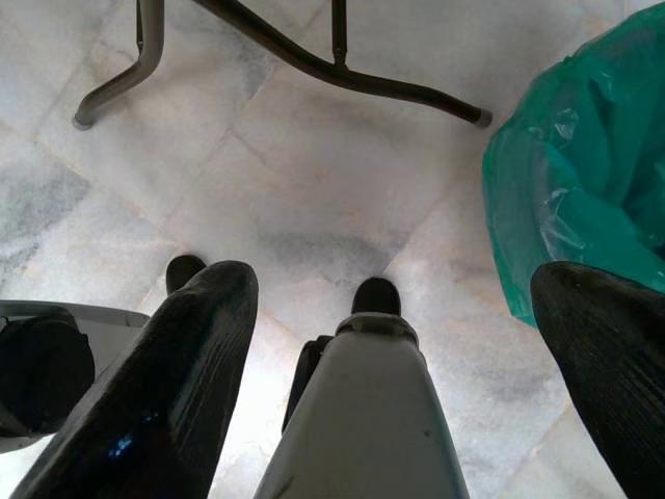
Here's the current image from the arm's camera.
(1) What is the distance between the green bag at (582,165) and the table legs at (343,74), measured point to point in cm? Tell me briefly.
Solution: Straight line: 27.2 centimetres.
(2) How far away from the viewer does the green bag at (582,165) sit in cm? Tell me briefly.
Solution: Somewhere near 33.1 centimetres.
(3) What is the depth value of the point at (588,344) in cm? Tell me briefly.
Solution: Close to 7.9 centimetres.
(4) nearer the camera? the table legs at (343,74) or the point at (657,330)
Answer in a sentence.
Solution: It's the point at (657,330).
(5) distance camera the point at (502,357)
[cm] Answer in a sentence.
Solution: The depth is 59.4 centimetres.
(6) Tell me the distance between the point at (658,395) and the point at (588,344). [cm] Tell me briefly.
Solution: Looks like 1.7 centimetres.
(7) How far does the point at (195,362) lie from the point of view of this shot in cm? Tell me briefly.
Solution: Approximately 6.3 centimetres.
